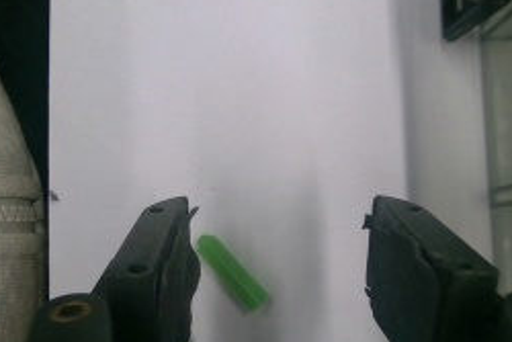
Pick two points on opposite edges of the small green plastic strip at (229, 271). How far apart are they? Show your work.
True span ~ 2.6 cm
Endpoints: (199, 238), (258, 303)
Apparent span = sqrt((258 - 199)**2 + (303 - 238)**2) = 88 px
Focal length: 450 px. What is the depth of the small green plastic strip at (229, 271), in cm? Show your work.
Depth = focal length * true span / apparent span = 450 * 2.6 / 88 = 13.3 cm
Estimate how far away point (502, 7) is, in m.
0.110
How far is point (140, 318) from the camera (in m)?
0.070
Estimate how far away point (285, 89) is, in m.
0.134
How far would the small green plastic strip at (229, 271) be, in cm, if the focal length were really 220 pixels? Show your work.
Depth = focal length * true span / apparent span = 220 * 2.6 / 88 = 6.5 cm
